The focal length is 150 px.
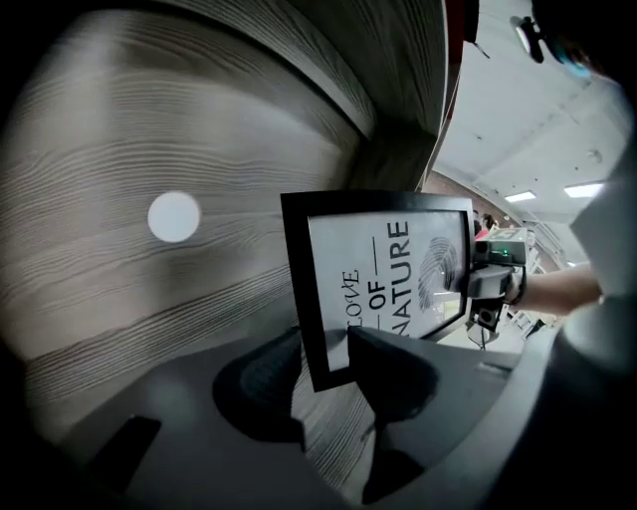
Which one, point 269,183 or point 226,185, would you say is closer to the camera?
point 226,185

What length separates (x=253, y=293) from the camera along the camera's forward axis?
244 millimetres

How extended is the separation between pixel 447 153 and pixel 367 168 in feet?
15.718

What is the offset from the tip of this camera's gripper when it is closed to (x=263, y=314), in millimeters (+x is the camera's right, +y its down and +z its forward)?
(-130, 75, 184)

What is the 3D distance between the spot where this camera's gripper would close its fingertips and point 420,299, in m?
0.081

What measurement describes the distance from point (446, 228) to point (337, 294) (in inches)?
4.70

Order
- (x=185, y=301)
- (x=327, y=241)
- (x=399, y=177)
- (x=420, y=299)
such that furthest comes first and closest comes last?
(x=399, y=177) → (x=185, y=301) → (x=420, y=299) → (x=327, y=241)

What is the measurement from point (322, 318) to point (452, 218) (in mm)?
151

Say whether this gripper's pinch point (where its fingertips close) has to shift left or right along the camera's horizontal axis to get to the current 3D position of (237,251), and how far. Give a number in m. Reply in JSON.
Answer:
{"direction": "left", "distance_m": 0.117}

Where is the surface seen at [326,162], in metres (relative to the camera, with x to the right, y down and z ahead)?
(0.010, -0.150, 0.225)

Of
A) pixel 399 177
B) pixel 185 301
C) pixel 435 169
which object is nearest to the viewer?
pixel 185 301

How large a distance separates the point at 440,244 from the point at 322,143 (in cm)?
20.3

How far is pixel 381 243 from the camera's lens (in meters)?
0.101

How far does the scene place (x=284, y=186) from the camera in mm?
189

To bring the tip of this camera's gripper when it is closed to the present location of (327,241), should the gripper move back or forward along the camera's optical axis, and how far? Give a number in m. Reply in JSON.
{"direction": "back", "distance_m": 0.019}

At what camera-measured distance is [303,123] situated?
0.150m

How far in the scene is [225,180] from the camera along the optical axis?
0.126m

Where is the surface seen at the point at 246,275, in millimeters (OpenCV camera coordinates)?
(-114, 33, 215)

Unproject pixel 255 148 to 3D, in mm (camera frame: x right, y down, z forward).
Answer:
(-68, -109, 130)

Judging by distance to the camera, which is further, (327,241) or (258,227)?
(258,227)

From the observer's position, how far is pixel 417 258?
110 mm

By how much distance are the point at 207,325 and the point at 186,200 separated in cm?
18.5

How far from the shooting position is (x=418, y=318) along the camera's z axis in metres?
0.117

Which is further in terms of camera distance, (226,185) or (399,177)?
(399,177)

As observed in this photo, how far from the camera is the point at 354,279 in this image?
9.9 cm

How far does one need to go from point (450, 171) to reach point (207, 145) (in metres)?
5.797

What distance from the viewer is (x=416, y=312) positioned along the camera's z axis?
0.115 m
